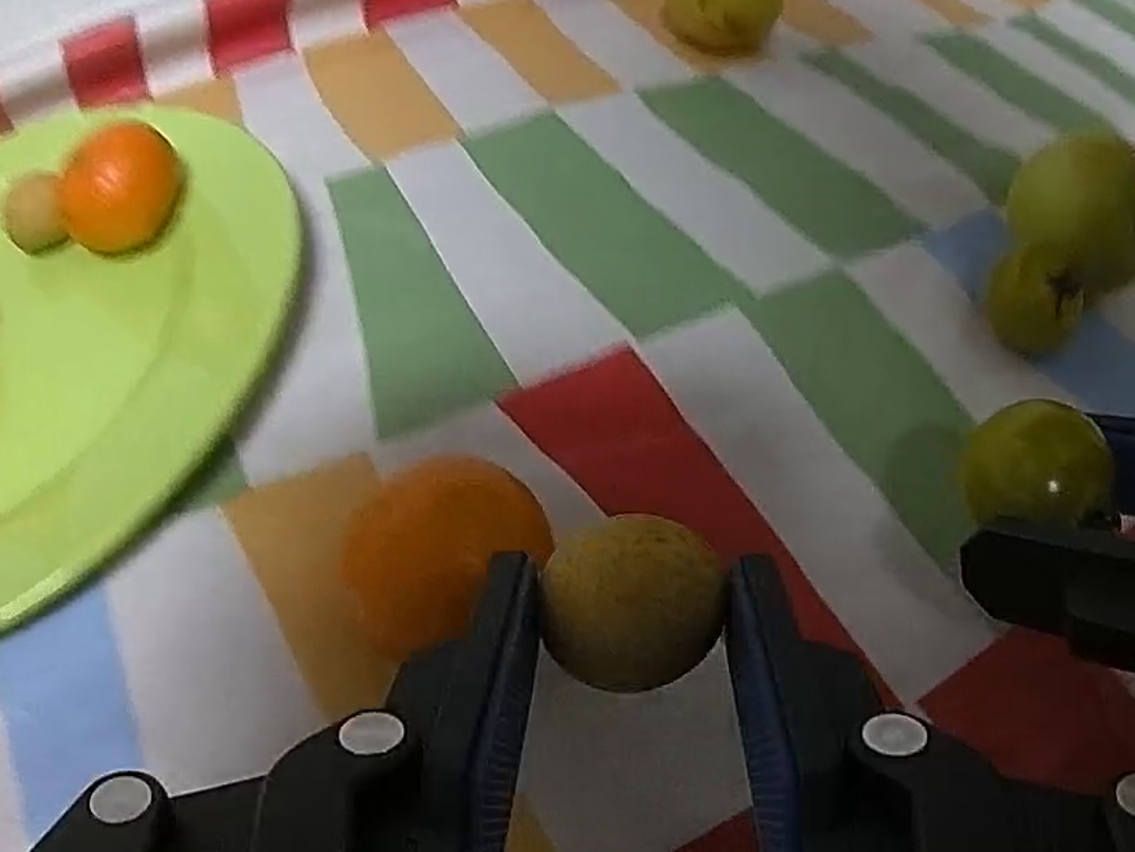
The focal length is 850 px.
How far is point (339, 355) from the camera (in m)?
0.211
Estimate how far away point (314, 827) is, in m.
0.065
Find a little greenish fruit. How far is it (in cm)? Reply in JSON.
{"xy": [36, 211], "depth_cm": 21.9}
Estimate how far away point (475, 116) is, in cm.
29.4
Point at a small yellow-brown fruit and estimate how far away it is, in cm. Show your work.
Location: (632, 599)
Edge pixels: (543, 603), (726, 603)
Size in the image = 726 - 543 = 183 px
Physical size ~ 2.6 cm
Depth = focal length * physical size / size in the image = 850 * 2.6 / 183 = 12.1 cm
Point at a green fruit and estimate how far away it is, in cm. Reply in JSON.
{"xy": [1039, 461], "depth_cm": 13.2}
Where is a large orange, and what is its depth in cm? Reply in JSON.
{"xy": [442, 543], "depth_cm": 13.7}
